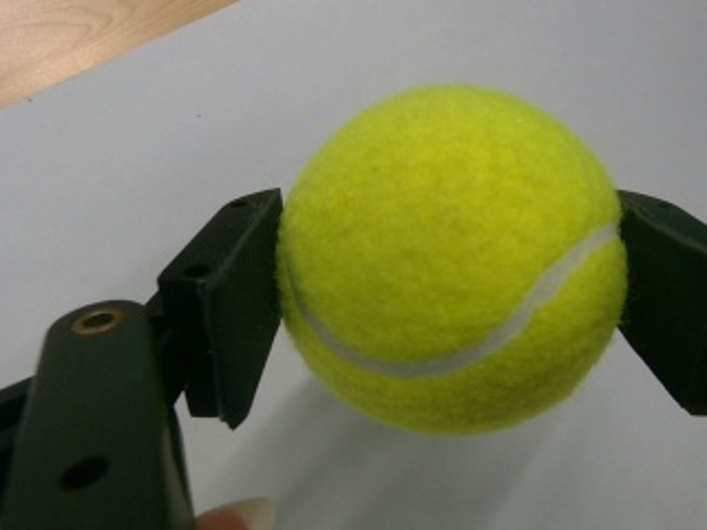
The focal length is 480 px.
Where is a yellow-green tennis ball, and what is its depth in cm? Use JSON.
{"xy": [454, 283], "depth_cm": 6.1}
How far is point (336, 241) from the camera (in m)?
0.066
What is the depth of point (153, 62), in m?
0.207
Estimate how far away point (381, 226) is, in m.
0.063
